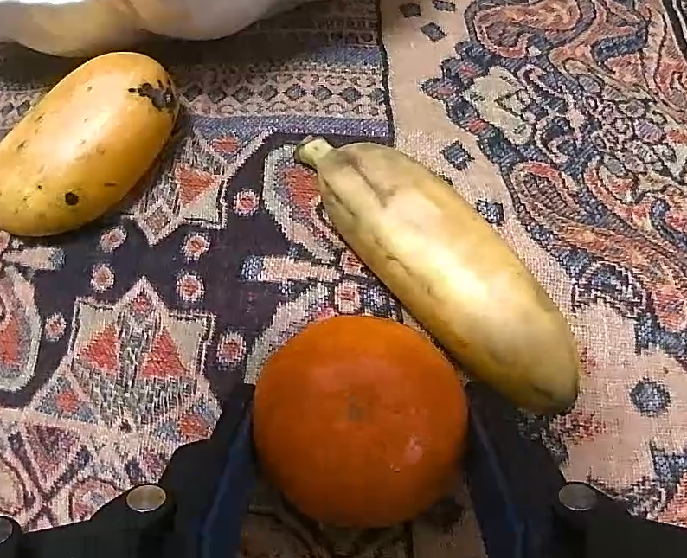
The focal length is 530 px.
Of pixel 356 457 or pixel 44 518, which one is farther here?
pixel 44 518

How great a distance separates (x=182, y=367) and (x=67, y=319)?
0.043 metres

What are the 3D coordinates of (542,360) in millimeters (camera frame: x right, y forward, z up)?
(44, 111, -18)

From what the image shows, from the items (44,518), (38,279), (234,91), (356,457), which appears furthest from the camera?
(234,91)

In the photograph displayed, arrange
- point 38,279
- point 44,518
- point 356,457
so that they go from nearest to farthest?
point 356,457 → point 44,518 → point 38,279

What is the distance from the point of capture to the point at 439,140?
162mm

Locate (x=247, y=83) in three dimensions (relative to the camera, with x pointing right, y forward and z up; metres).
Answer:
(-0.035, 0.183, 0.071)

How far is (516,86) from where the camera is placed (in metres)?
0.172

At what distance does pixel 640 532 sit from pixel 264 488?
87 millimetres

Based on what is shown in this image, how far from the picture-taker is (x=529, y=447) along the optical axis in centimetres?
9.2

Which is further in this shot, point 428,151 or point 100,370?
point 428,151

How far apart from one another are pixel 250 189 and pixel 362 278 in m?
0.047

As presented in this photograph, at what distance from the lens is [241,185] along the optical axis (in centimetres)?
16.5

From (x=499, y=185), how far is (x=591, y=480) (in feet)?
0.289

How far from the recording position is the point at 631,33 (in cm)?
18.3

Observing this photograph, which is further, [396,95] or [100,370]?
[396,95]

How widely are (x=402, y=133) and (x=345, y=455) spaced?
10.6cm

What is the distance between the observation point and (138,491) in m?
0.080

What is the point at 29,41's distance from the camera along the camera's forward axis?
146mm

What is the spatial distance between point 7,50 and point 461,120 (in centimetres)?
21.9

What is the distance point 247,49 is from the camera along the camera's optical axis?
0.191 meters

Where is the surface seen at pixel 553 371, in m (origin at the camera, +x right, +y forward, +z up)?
(0.046, 0.111, -0.021)

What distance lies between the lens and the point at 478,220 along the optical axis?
12.9cm
